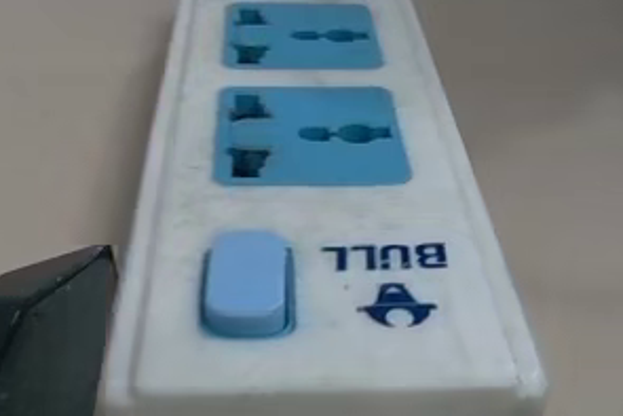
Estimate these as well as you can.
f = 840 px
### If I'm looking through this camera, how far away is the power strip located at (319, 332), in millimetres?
110 millimetres.

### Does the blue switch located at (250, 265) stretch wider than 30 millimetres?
No.

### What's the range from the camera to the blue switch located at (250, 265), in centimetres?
11.6 centimetres.

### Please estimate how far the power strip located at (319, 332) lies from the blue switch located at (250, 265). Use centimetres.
1.4 centimetres.

